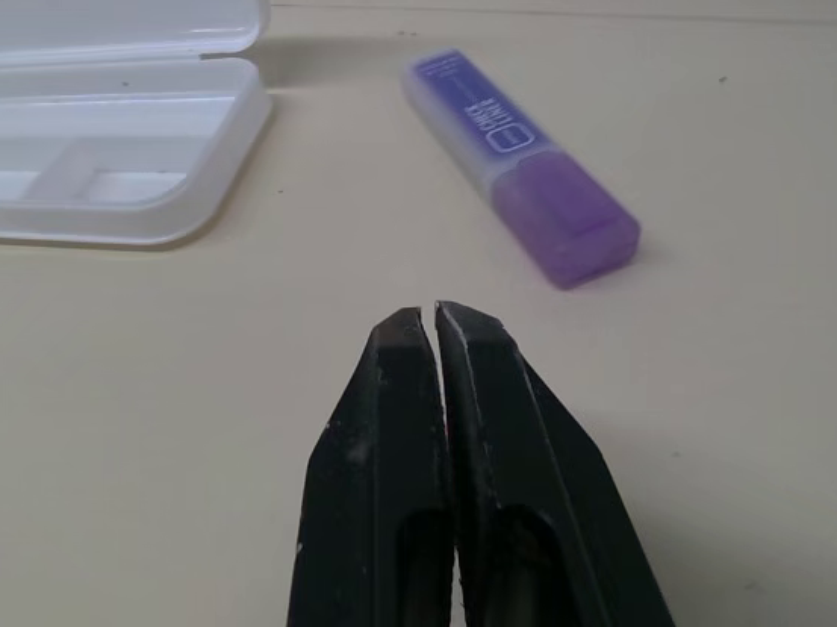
Question: Tell me if the purple marker near 519,162 would slide into a 45 mm opening without touching the sides. Write 1 for yes and 0 for no.
Answer: 1

Question: In this picture, how far from the camera is the purple marker near 519,162? [mm] Just the number.
Answer: 173

